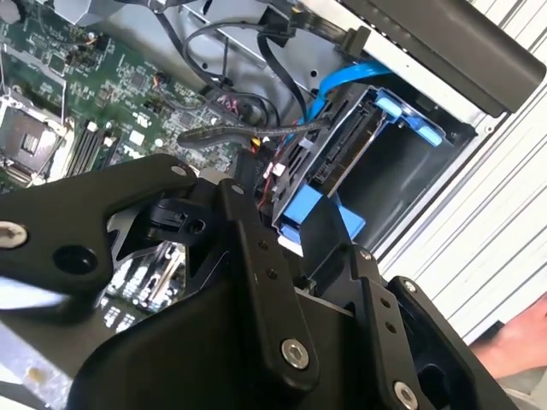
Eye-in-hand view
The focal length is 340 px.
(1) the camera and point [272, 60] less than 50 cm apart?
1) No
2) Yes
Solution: 2
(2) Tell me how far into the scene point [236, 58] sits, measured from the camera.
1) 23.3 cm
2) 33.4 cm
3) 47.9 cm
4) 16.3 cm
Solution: 2
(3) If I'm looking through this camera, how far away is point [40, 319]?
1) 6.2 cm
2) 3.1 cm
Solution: 1
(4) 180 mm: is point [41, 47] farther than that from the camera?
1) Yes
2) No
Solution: 1
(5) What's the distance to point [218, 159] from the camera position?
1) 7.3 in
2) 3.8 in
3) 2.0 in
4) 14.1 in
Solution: 4
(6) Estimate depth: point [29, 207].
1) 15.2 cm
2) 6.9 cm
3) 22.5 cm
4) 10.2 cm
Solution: 2
